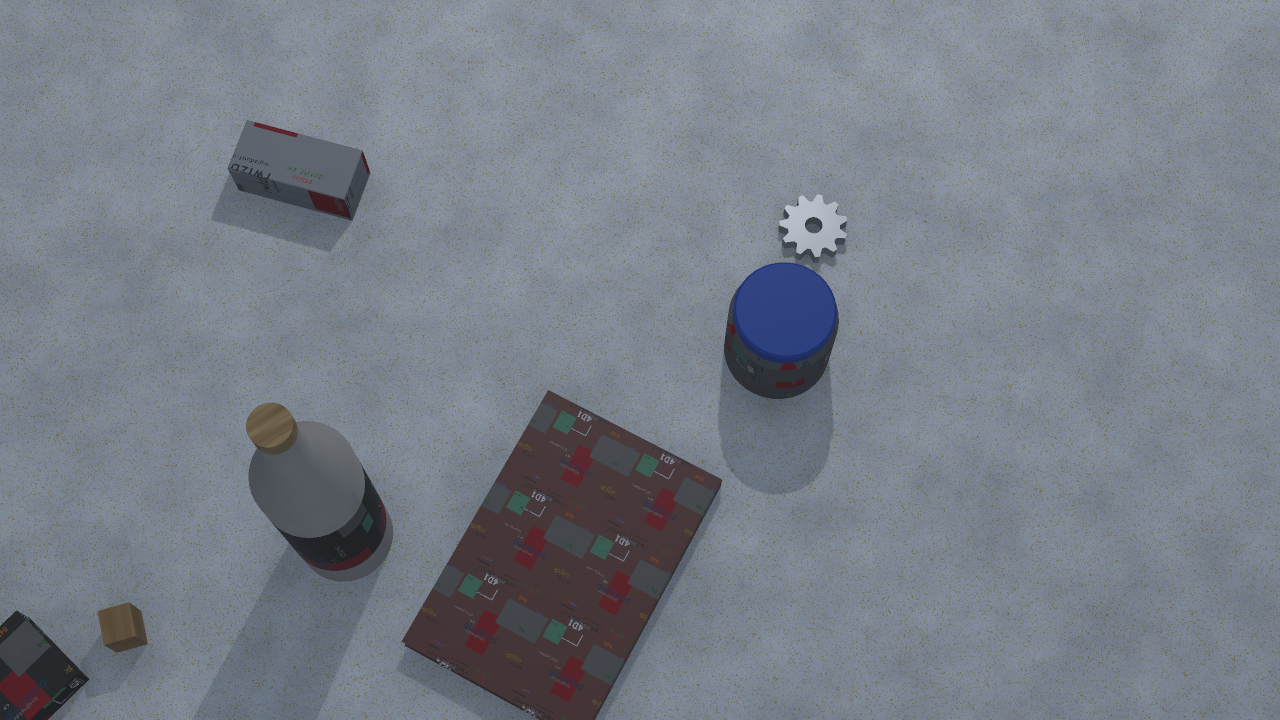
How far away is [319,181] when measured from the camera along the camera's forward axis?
56.87 inches

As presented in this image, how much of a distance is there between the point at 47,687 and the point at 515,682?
0.355m

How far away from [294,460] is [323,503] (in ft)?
0.204

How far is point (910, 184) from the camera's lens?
1.492 meters

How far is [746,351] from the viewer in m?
1.357

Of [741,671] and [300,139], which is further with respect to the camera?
[300,139]

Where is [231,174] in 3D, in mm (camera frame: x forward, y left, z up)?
(1460, 343, 156)

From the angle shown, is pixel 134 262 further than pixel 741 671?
Yes

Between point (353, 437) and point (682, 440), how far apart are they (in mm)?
268

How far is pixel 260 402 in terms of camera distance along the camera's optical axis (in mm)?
1429

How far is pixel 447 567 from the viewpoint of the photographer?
136.4cm

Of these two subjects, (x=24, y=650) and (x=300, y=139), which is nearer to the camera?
(x=24, y=650)

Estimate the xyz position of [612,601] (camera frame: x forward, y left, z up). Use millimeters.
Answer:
(1355, 21, -188)

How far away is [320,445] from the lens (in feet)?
3.875

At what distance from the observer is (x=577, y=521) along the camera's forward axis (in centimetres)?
137.6

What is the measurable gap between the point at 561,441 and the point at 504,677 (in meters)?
0.193

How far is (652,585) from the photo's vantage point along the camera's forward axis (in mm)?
1359
